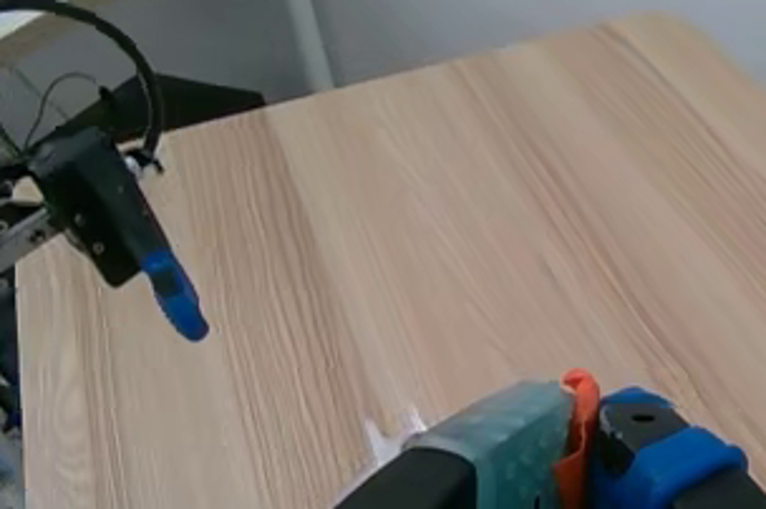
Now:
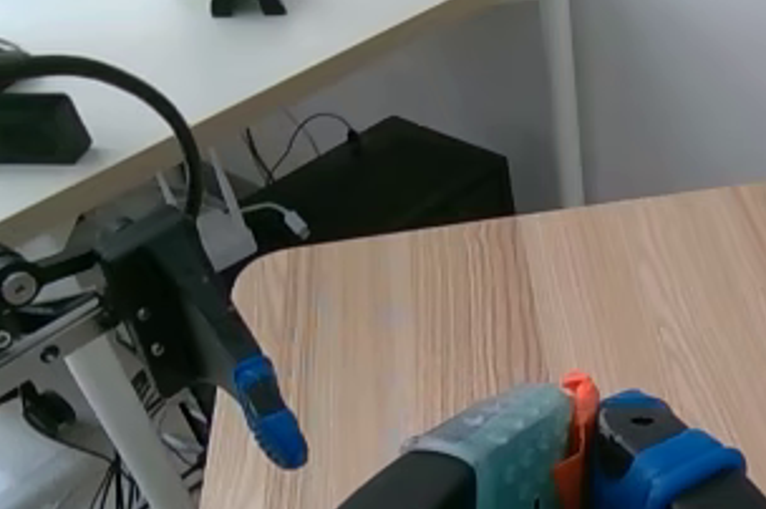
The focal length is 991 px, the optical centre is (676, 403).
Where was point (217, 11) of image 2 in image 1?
out of view
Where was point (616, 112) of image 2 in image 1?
[358, 38]
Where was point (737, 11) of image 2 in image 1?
out of view
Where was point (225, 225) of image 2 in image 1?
out of view
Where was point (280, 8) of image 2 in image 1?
out of view
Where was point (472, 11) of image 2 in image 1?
out of view
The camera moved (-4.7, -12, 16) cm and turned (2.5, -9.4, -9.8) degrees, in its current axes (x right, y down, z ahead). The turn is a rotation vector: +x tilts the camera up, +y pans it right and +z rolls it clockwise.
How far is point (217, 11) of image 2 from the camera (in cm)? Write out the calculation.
Same point in image 1: out of view, so can't triangulate
Estimated depth ~ 99.2 cm
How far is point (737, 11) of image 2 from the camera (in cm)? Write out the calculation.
Same point in image 1: out of view, so can't triangulate
Estimated depth ~ 107.1 cm
